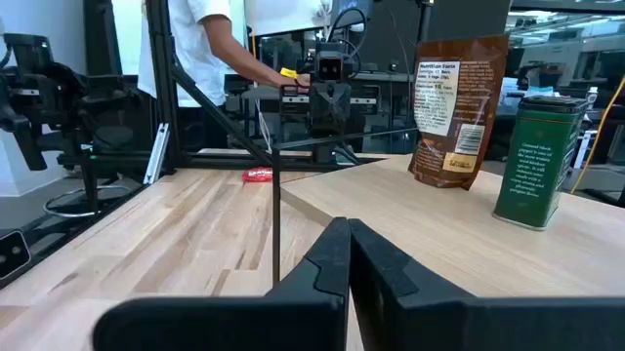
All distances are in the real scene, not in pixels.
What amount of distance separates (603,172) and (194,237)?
457.8cm

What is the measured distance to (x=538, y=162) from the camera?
0.227m

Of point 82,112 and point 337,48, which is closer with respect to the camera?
point 337,48

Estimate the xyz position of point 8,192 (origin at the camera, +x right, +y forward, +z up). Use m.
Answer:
(-2.203, 2.224, -0.108)

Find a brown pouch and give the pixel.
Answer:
(455, 107)

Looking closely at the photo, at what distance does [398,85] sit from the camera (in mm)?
1070

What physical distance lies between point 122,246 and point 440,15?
161.0cm

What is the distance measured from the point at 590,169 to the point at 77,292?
4749 mm

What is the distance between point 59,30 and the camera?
7.313ft

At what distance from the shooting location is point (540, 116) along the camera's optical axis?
221mm

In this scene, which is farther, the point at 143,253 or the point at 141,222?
the point at 141,222

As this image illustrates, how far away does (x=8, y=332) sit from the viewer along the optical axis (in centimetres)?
29.5

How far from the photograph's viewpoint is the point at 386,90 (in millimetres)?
1087

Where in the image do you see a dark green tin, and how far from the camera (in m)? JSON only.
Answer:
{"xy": [538, 162], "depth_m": 0.227}

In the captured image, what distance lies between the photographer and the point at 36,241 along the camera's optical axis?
402 mm

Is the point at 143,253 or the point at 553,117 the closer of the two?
the point at 553,117

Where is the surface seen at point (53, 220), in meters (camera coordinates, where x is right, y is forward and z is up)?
(-0.402, 0.473, -0.066)

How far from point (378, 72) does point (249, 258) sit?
109.9 centimetres

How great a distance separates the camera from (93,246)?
43.6cm
